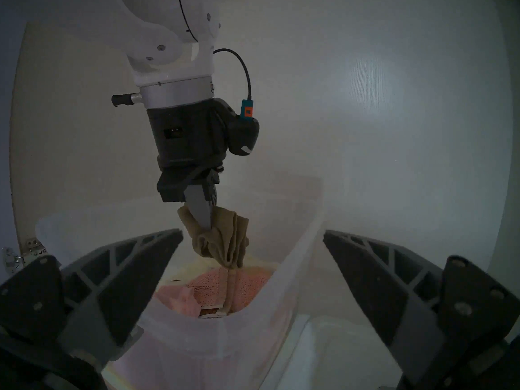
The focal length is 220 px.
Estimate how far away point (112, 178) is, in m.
0.730
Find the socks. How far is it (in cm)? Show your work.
Pixel: (223, 240)
Opposite edges: (184, 226), (248, 244)
Size in pixels = sqrt((248 - 184)**2 + (244 - 226)**2) = 66 px
Actual size ~ 9.0 cm
Depth = focal length * actual size / size in pixels = 220 * 9.0 / 66 = 30.0 cm
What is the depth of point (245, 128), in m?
0.225
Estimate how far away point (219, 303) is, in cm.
33.7
